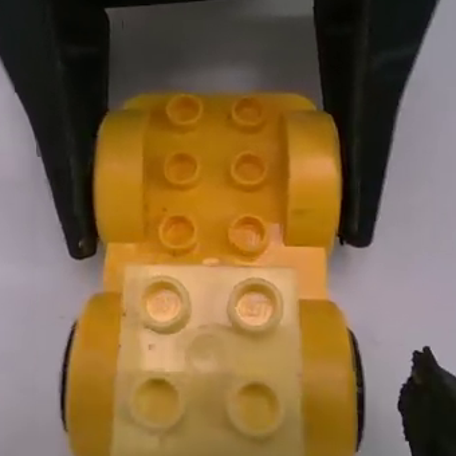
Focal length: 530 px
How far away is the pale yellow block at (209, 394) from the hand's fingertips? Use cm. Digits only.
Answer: 0.6
